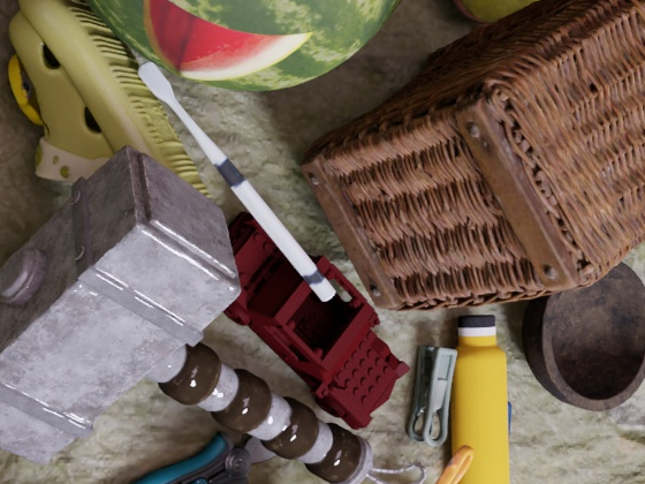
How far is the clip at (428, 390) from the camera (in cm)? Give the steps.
Edges: (439, 346), (425, 443)
True size across the line of sight: about 7.4 cm
Size in pixels = sqrt((439 - 425)^2 + (443 - 346)^2) = 98 px
Focal length: about 1060 px
Depth = focal length * true size / size in pixels = 1060 * 7.4 / 98 = 80.0 cm
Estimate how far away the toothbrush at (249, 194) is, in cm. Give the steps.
Edges: (138, 59), (331, 300)
True size across the line of sight: about 19.3 cm
Size in pixels = sqrt((331 - 138)^2 + (300 - 59)^2) = 309 px
Depth = focal length * true size / size in pixels = 1060 * 19.3 / 309 = 66.2 cm
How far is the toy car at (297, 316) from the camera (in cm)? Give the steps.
Edges: (229, 225), (394, 388)
True size across the line of sight: about 15.9 cm
Size in pixels = sqrt((394 - 229)^2 + (388 - 225)^2) = 232 px
Depth = focal length * true size / size in pixels = 1060 * 15.9 / 232 = 72.6 cm
